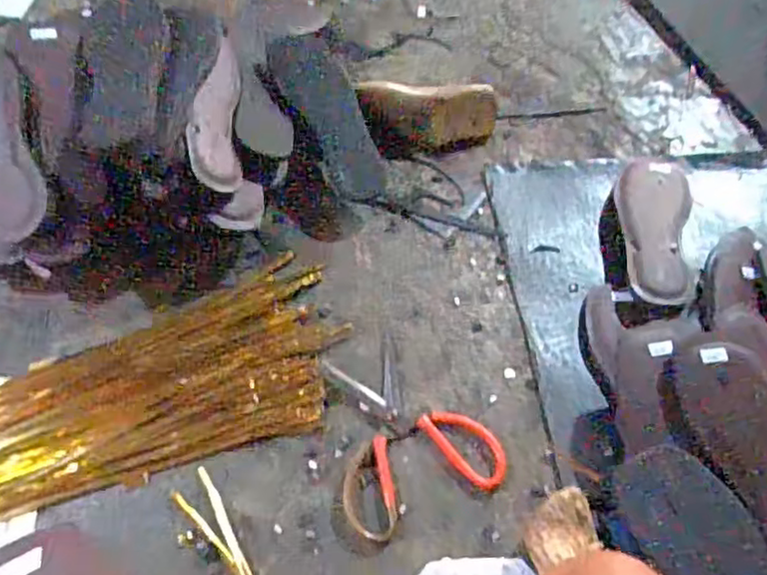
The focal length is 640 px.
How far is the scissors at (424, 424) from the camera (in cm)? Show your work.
Edge pixels: (321, 360), (399, 520)
Physical span parallel to the image plane ≈ 17.4 cm
Span in pixels = sqrt((399 - 321)^2 + (520 - 360)^2) = 178 px
Distance from the camera = focal length * physical span / span in pixels = 640 * 17.4 / 178 = 62.6 cm
